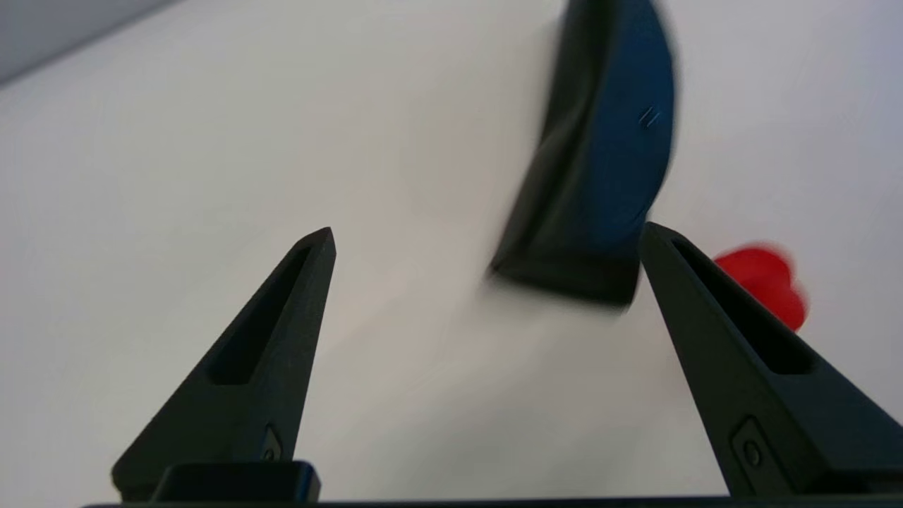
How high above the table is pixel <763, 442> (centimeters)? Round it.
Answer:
Approximately 14 cm
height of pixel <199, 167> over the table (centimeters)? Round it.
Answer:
Approximately 0 cm
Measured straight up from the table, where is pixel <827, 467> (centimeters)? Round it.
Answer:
Approximately 15 cm
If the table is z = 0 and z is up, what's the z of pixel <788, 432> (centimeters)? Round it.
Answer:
Approximately 14 cm
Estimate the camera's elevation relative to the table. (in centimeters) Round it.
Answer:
Approximately 21 cm
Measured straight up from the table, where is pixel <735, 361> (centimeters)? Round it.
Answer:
Approximately 13 cm
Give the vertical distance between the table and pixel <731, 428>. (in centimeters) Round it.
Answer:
Approximately 13 cm
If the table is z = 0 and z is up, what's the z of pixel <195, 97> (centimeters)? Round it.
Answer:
Approximately 0 cm
